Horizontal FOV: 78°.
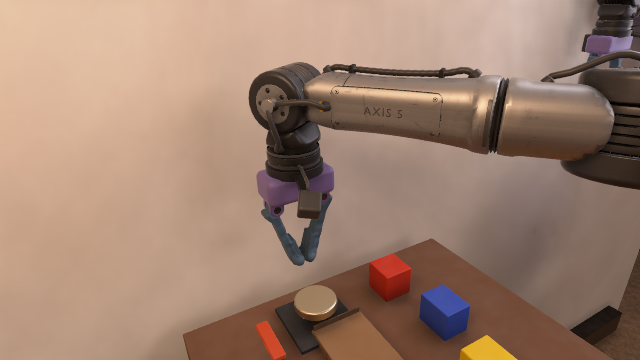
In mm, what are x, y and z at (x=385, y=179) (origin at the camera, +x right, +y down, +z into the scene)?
(126, -1, 762)

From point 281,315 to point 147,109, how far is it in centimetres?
36.0

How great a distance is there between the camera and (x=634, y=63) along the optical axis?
1.04 metres

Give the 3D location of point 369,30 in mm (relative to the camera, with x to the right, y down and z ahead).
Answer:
(79, -238, 631)

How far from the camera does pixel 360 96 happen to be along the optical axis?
1.248 feet

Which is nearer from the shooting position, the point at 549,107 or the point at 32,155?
the point at 549,107

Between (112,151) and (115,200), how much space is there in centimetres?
6.9

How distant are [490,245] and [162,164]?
83.0cm

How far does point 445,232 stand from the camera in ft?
2.99

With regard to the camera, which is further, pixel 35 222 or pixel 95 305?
pixel 95 305

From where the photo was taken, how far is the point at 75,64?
46.2 cm

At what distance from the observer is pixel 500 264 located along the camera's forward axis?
1.08 metres

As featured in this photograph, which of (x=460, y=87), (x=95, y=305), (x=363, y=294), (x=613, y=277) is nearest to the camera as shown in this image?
(x=460, y=87)

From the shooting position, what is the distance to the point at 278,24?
0.56 meters

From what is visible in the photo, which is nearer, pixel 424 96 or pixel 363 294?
pixel 424 96

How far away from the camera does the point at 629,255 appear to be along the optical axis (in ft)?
4.94

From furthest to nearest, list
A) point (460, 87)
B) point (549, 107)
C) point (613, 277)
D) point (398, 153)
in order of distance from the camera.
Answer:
point (613, 277), point (398, 153), point (460, 87), point (549, 107)

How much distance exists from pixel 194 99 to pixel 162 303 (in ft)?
1.07

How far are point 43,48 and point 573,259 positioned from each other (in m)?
1.47

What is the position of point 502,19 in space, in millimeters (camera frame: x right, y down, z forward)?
(350, -308, 760)

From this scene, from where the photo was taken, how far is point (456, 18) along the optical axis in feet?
2.32

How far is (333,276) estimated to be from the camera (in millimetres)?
713

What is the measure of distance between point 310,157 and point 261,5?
0.786 ft
